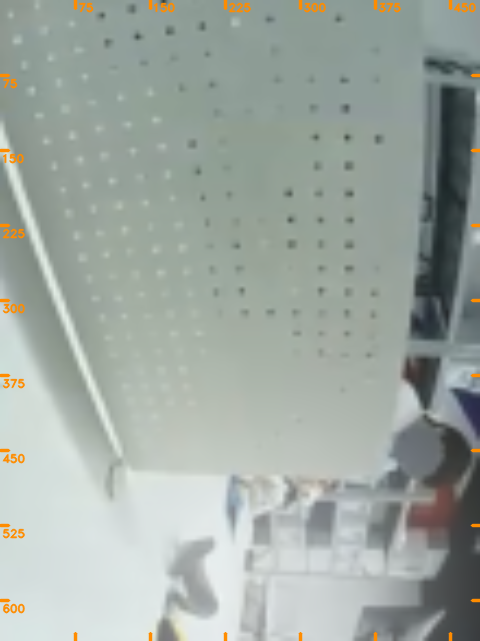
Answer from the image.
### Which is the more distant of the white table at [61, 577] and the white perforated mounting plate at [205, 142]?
The white table

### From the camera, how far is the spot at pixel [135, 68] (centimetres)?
Approximately 38 centimetres

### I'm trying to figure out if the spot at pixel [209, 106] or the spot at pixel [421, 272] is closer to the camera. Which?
The spot at pixel [209, 106]

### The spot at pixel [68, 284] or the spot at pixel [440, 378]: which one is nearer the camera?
The spot at pixel [68, 284]

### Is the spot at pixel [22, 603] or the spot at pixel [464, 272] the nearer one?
The spot at pixel [22, 603]

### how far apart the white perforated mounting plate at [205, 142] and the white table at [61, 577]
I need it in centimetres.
Approximately 47 centimetres

